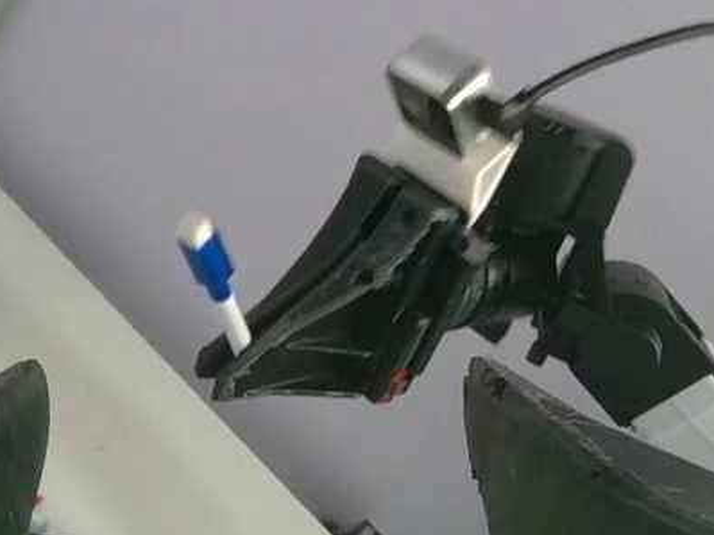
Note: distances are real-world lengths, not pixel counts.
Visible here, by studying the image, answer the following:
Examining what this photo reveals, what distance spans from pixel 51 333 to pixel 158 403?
5.20 inches

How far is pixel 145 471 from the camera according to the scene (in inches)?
27.61

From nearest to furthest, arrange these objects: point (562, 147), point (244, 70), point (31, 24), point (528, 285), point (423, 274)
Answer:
point (423, 274) → point (562, 147) → point (528, 285) → point (244, 70) → point (31, 24)

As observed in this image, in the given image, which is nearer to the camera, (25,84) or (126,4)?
(126,4)

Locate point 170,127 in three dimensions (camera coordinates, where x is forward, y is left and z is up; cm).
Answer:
(84.6, 20.9, 15.6)

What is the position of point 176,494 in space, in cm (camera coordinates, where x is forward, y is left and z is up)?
(70.6, 17.1, -21.5)

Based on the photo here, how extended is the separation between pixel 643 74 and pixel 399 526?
52.9 cm

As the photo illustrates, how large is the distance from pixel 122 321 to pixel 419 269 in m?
0.581

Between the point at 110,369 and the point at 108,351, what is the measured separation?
26mm

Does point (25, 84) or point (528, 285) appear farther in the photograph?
point (25, 84)

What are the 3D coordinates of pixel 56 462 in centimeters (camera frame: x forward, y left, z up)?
(63.4, 26.0, -16.9)

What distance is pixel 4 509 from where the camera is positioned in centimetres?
11.5

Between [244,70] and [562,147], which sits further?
[244,70]

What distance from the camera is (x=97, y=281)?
2.998 feet

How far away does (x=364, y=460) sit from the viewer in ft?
2.834

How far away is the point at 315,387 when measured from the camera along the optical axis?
35.8 centimetres

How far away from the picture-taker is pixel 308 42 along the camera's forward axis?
0.785 metres

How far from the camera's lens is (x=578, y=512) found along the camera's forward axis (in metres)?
0.100

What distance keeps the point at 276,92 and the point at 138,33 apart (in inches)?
6.92

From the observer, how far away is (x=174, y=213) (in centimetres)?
86.7

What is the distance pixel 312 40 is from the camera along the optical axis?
78.3 cm

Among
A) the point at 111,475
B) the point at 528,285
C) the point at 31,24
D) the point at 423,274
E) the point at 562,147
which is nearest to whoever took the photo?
the point at 423,274

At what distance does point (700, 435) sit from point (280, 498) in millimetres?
500
